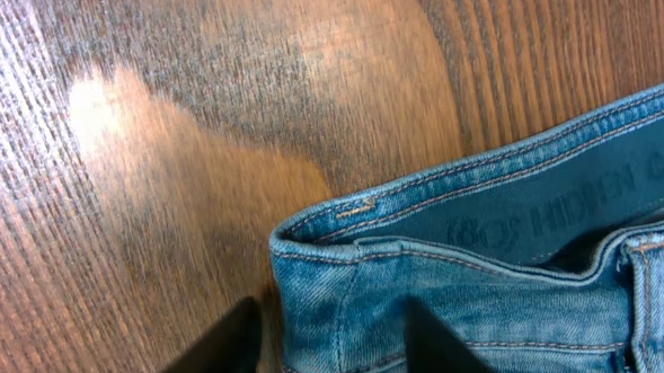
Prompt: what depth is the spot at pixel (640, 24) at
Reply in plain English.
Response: 115 mm or so.

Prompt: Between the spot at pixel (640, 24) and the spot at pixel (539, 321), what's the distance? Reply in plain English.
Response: Straight line: 100 mm.

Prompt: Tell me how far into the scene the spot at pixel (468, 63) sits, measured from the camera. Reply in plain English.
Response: Looks like 106 mm.

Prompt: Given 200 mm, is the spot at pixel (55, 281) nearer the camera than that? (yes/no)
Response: yes

